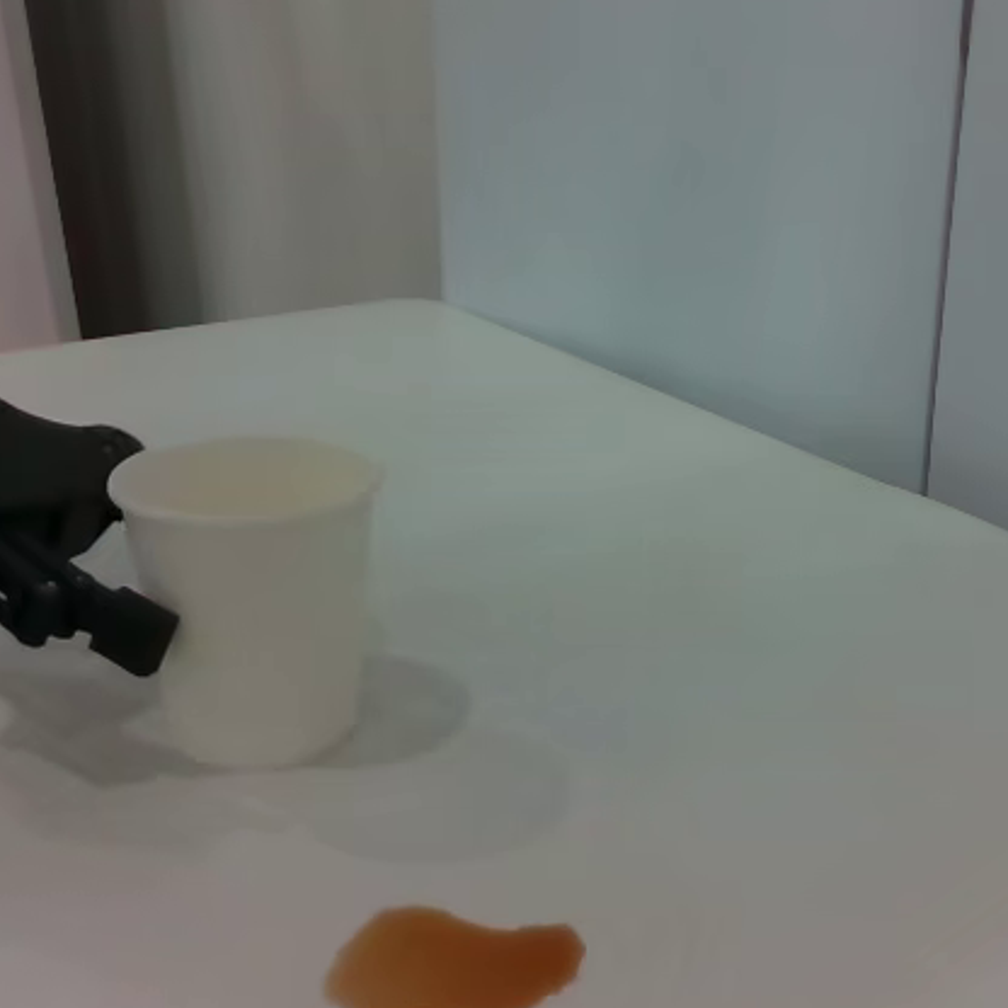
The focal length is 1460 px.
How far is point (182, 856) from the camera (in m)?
0.39
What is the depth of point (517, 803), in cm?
41.2
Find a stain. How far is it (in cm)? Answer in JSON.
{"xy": [454, 968], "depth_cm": 34.6}
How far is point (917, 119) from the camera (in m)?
0.62
